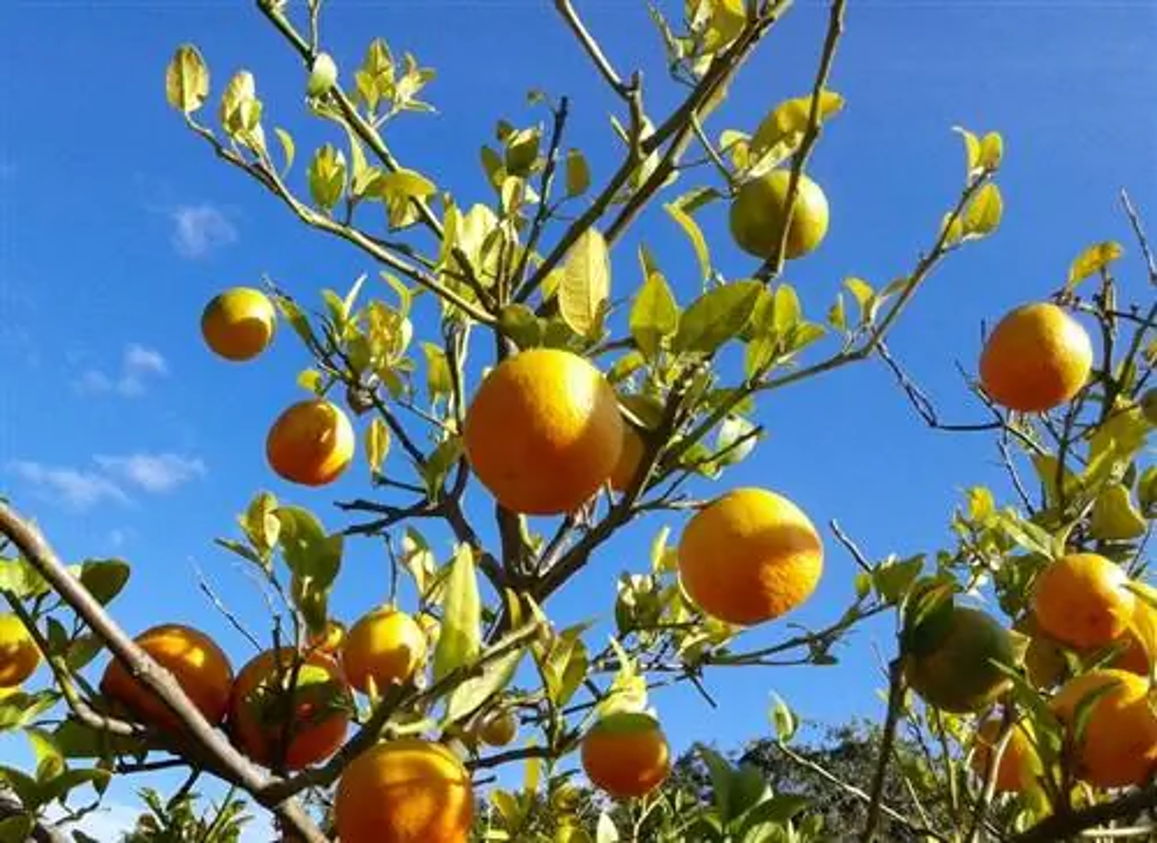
[request] How broad is the orange fruit at column 544, row 431?
[reply] Around 0.073 metres across.
